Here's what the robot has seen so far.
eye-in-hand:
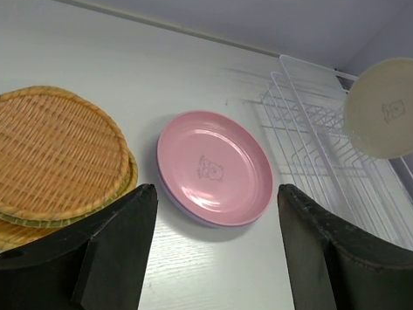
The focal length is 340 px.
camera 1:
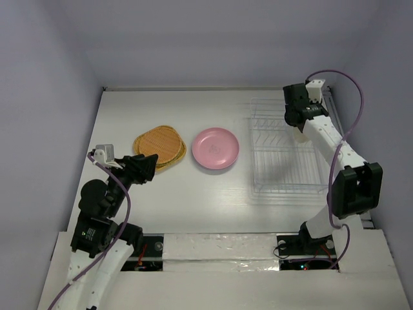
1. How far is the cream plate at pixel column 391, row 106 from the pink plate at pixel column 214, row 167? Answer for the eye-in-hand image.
35.5 cm
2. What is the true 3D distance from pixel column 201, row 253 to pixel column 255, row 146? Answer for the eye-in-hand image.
21.2 cm
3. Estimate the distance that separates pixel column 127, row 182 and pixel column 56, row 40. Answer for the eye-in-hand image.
28.2 cm
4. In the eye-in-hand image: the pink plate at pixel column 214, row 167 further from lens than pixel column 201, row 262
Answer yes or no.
yes
